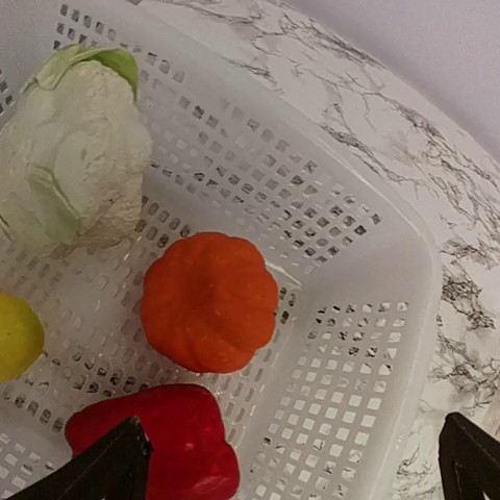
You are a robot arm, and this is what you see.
Would packing the cauliflower away shrink the tally of items right of the gripper in the camera's view?
no

In the camera image, does the cauliflower fail to be on the gripper's right?
yes

